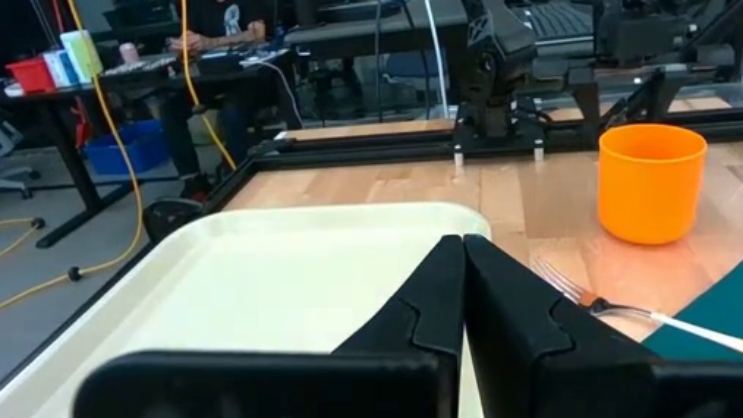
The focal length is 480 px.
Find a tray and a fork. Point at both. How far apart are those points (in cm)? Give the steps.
Tray: at (236, 275), depth ≈ 46.7 cm
Fork: at (619, 308), depth ≈ 36.3 cm
Difference in the image plane ≈ 33.0 cm
Depth difference = 46.7 − 36.3 = 10.4 cm
Straight-line distance = √(difference in the image plane² + depth difference²) = √(33.0² + 10.4²) = 34.6 cm
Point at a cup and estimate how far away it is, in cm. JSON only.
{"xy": [651, 184], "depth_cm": 39.5}
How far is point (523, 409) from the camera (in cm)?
6.3
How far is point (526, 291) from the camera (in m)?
0.076
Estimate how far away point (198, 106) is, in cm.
163.4
